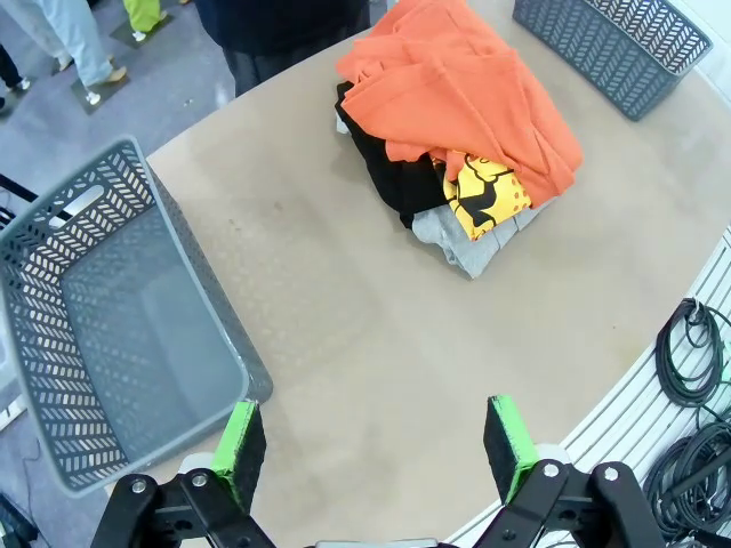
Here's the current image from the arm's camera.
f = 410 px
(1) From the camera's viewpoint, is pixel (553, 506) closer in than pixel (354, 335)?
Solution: yes
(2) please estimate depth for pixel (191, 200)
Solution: 0.481 metres
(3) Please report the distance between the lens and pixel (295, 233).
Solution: 0.463 metres
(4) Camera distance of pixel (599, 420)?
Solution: 0.520 metres
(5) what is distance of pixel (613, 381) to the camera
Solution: 0.403 metres
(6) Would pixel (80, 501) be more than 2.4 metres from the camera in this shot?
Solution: no
